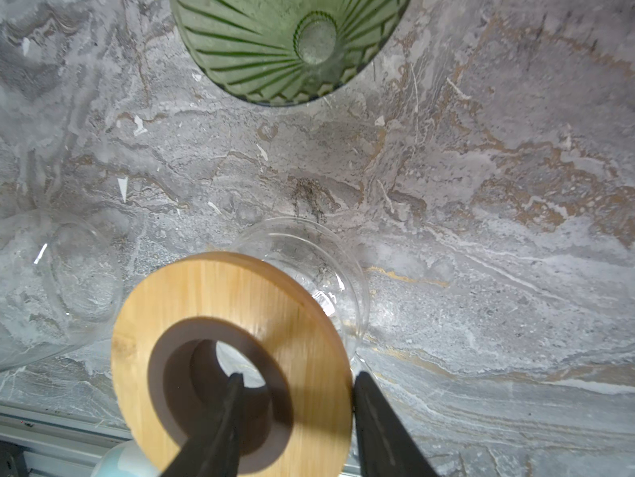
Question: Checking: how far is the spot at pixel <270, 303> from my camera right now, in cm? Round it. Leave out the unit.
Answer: 9

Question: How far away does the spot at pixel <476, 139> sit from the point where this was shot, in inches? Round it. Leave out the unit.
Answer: 7

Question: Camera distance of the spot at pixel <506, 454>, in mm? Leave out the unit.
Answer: 203

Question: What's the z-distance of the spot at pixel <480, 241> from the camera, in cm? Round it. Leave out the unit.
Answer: 18

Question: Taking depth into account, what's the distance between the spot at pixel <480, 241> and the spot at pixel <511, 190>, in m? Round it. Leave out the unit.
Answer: 0.03

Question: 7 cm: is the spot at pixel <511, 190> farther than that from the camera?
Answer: Yes.

